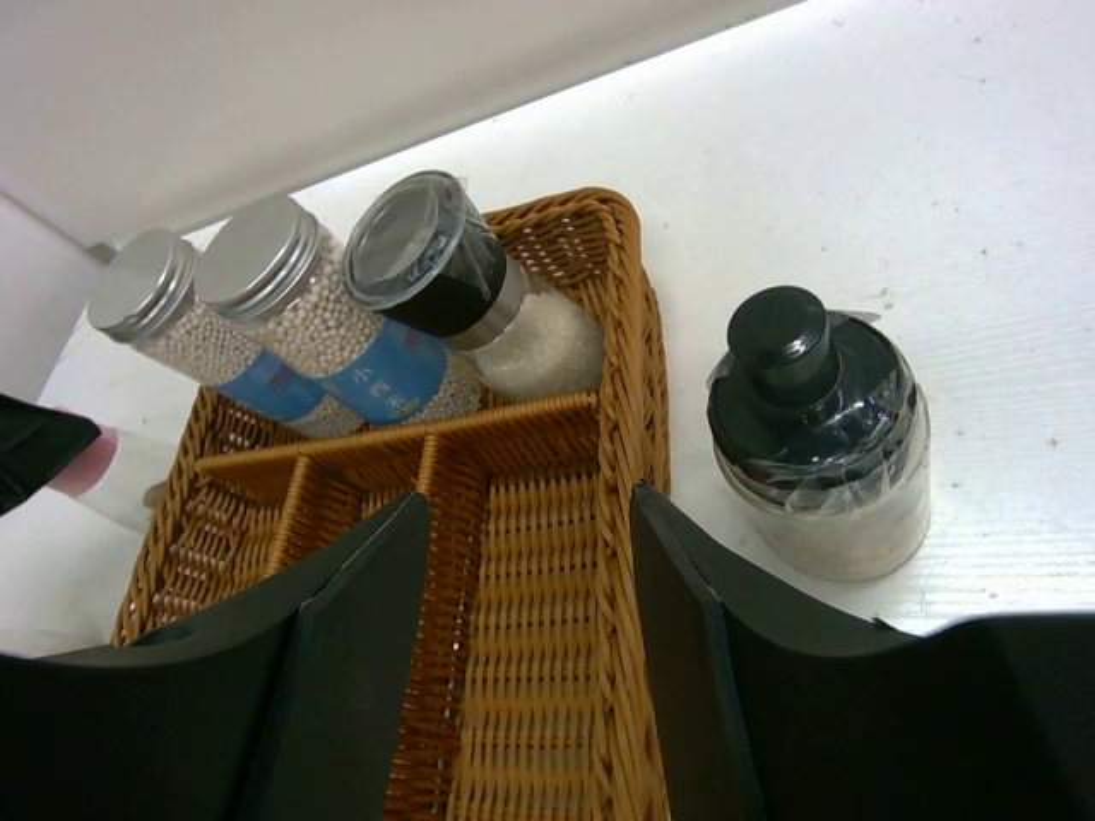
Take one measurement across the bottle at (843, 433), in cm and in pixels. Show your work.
Real size ~ 6.0 cm
Edge pixels: (712, 433), (928, 433)
Apparent size = 928 - 712 = 216 px
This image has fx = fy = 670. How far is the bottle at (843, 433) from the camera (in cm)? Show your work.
Depth = focal length * real size / apparent size = 670 * 6.0 / 216 = 18.6 cm
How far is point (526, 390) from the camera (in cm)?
32.4
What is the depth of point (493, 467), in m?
0.345
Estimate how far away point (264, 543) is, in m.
0.408
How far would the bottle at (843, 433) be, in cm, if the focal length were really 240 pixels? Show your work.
Depth = focal length * real size / apparent size = 240 * 6.0 / 216 = 6.7 cm
